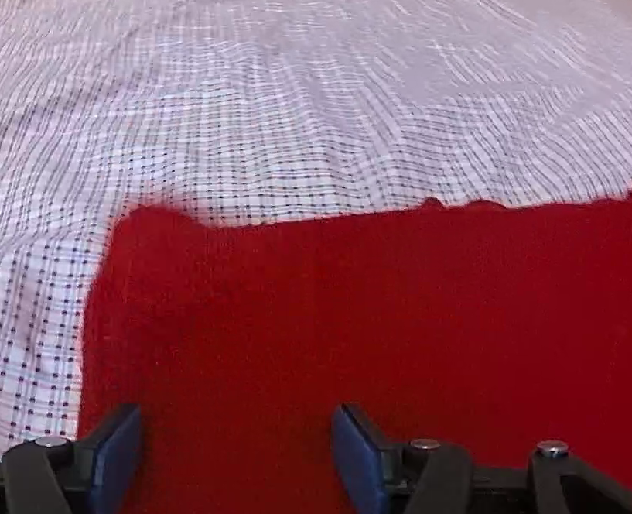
The spot at (274, 52) is how far from the camera? -> About 44.5 centimetres.
The spot at (285, 313) is how far from the camera? -> About 22.0 centimetres.
The red knitted garment located at (472, 323) is how far from the camera? -> About 22.3 centimetres.
The pink checked bedsheet located at (162, 104) is how far from the camera? -> About 37.0 centimetres.
The spot at (33, 7) is how far from the camera? -> About 58.3 centimetres.
The spot at (244, 327) is how far from the camera? -> About 21.1 centimetres.
